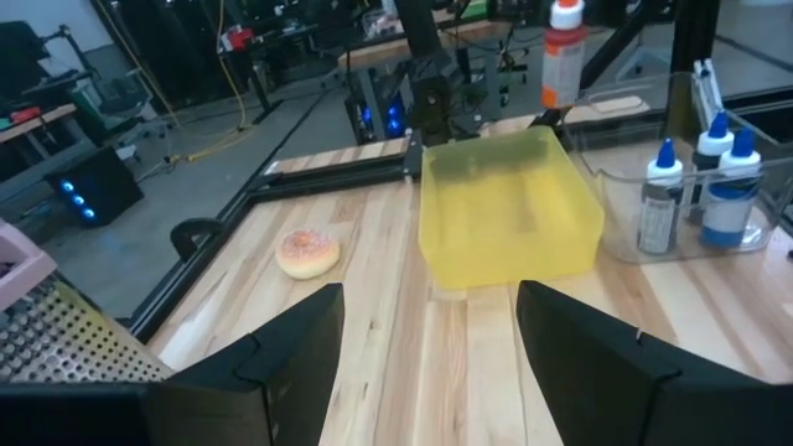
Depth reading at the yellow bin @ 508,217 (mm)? 537 millimeters.
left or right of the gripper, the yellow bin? Right.
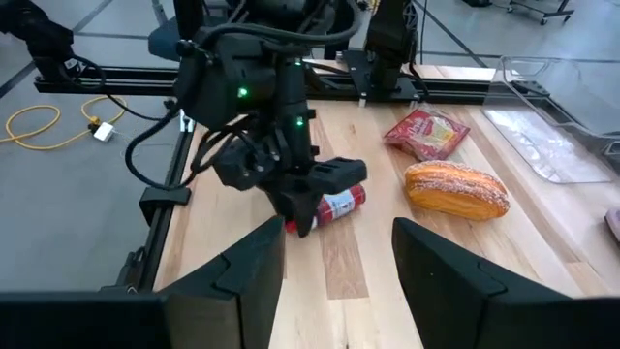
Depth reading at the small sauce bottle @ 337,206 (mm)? 394 millimeters.
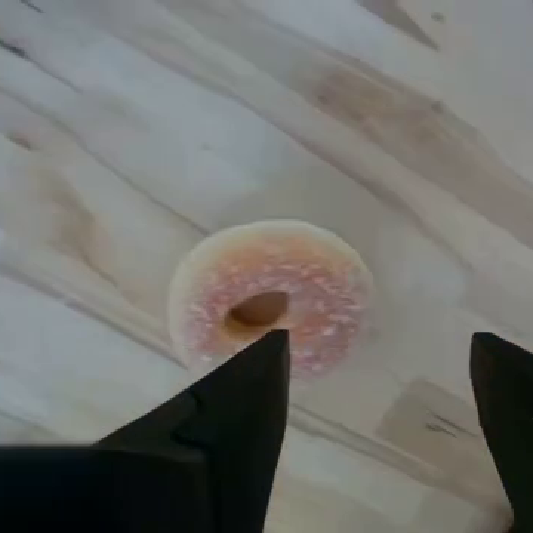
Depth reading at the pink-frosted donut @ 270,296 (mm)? 209 millimeters.
